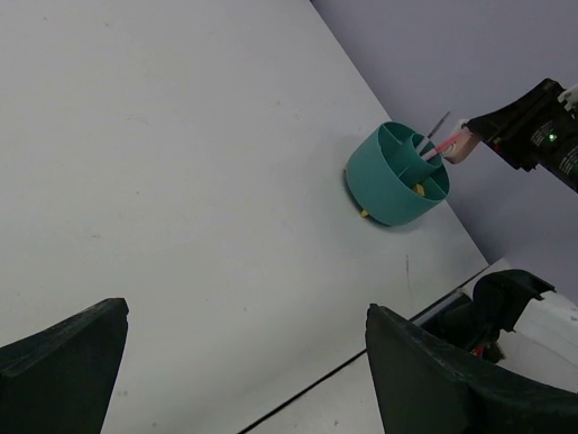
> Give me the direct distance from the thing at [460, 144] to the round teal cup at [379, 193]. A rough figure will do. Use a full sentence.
As the crow flies, the thing at [460, 144] to the round teal cup at [379, 193] is 13 centimeters.
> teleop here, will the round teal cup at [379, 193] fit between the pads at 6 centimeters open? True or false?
false
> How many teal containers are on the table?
Just one
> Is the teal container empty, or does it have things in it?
It has things in it
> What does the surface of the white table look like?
It is mostly plain, with a few small dark specks and faint marks.
